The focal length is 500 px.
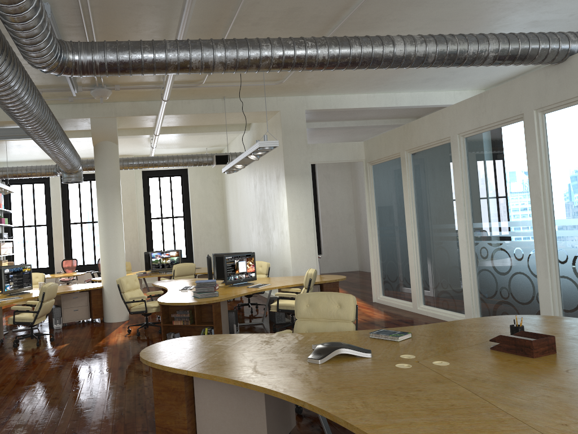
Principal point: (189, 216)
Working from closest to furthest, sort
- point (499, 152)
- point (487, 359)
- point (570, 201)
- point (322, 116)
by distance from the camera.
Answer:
point (487, 359) < point (570, 201) < point (499, 152) < point (322, 116)

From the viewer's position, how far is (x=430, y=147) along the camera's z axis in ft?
27.6

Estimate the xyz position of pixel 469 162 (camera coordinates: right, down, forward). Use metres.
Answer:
(4.22, -0.82, 7.52)

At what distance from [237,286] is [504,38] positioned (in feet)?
16.8

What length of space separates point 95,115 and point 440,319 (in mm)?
7329

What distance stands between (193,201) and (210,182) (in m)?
0.86

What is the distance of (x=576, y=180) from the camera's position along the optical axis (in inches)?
227

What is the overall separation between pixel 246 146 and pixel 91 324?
21.1 feet

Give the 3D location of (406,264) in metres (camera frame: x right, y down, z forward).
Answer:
(4.10, 0.90, 9.45)

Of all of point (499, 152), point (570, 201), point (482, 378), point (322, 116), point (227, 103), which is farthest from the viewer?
point (322, 116)

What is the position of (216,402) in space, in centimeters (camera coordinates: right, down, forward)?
(21, 139, 375)

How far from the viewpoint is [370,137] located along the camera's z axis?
642 inches

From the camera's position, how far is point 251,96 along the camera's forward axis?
10370mm

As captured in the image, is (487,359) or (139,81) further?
(139,81)

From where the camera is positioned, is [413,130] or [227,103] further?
[227,103]

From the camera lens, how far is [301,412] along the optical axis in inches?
178

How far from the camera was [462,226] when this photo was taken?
7663 millimetres

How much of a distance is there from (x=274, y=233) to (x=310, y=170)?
70.0 inches

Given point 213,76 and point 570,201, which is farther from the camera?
point 213,76

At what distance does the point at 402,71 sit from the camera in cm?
929

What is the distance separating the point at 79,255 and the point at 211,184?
28.7 feet

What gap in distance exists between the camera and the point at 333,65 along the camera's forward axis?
5.37m

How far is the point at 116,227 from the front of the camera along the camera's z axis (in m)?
10.3
